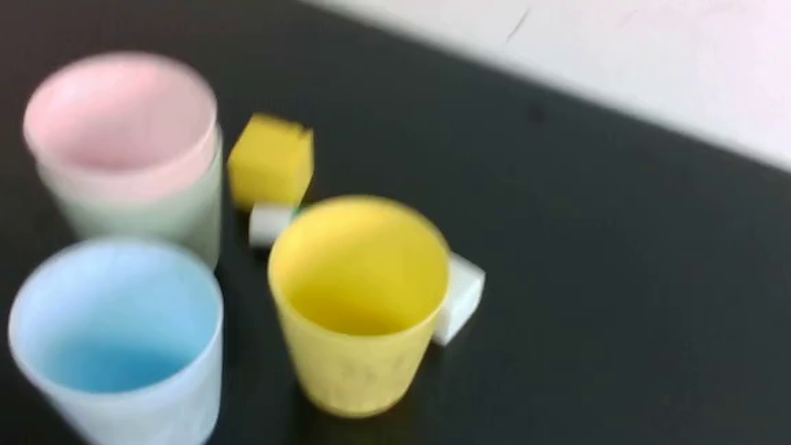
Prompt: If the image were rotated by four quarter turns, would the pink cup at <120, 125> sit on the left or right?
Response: left

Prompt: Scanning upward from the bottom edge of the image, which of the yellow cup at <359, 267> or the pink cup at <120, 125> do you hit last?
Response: the pink cup

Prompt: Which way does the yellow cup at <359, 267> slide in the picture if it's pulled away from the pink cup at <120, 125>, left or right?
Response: right

